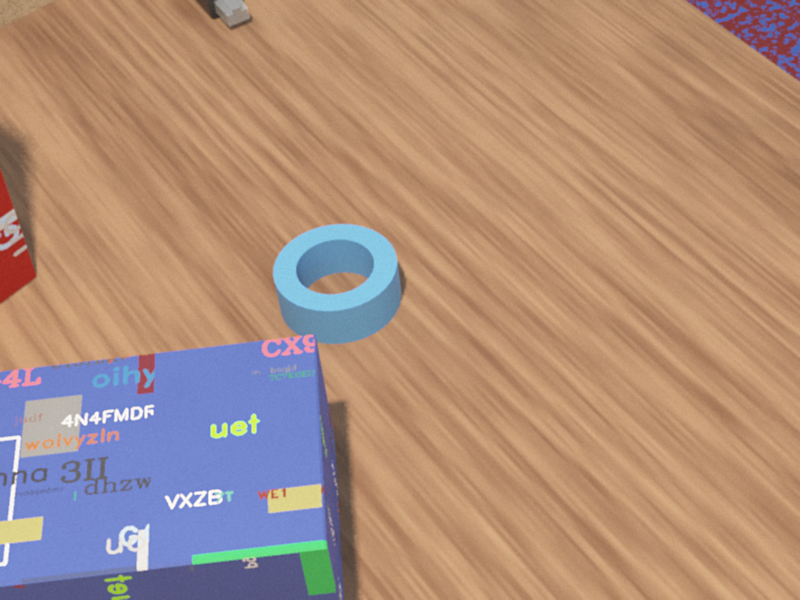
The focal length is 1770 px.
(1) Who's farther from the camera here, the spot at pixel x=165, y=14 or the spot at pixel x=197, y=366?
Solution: the spot at pixel x=165, y=14
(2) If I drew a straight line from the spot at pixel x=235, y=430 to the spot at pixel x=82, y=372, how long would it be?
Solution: 6.6 centimetres
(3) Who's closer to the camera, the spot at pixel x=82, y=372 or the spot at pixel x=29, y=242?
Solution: the spot at pixel x=82, y=372
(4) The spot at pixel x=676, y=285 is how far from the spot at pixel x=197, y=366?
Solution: 20.5 centimetres
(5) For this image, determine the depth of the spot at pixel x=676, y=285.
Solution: 71.5 centimetres
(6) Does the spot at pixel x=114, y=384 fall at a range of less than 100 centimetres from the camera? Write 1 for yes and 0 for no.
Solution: 1
